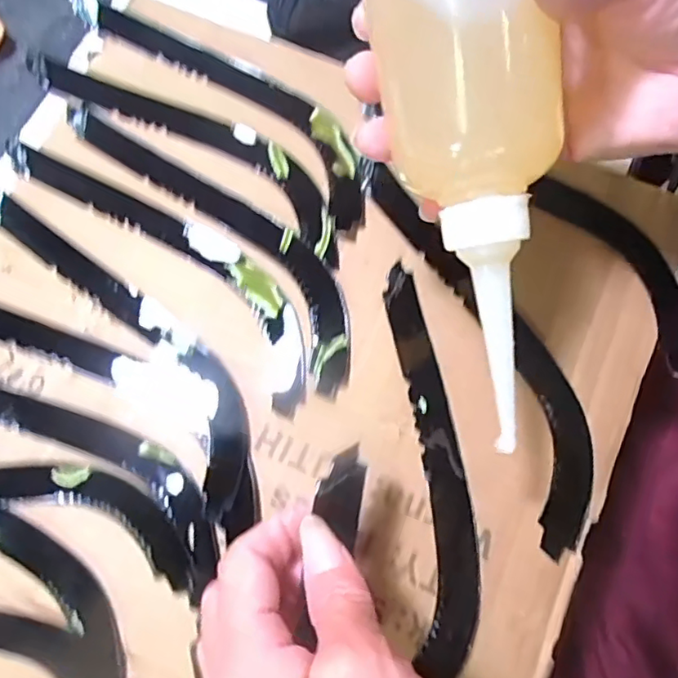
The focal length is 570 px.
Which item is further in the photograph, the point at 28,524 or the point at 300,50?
the point at 300,50

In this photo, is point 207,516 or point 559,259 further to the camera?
point 559,259

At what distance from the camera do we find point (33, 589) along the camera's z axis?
0.253 metres

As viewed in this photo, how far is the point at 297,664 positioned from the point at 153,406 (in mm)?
152

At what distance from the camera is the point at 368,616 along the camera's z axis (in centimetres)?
18.1

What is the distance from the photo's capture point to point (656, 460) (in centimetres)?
36.7

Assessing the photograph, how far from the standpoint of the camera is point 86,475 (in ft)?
0.877

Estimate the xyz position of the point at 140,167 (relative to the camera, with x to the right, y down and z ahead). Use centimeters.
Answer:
(-10.8, -9.4, 31.4)

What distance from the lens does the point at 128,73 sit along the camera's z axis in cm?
32.6

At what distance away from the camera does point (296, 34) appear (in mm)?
320

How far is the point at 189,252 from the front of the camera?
0.980 ft

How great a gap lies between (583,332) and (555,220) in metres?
0.060

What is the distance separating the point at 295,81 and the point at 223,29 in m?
0.054

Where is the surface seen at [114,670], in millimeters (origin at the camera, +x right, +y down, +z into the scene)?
(-94, 139, 242)

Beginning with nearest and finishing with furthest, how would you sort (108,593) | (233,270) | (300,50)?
1. (108,593)
2. (233,270)
3. (300,50)

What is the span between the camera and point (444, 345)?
28.6cm

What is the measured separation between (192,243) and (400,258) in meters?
0.108

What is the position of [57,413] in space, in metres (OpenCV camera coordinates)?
(-0.135, 0.036, 0.275)

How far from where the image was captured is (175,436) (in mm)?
271

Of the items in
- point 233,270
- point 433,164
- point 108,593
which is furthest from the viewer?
point 233,270

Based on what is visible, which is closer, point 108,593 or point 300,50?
point 108,593

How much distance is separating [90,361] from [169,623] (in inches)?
5.02

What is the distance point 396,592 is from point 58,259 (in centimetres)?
23.5
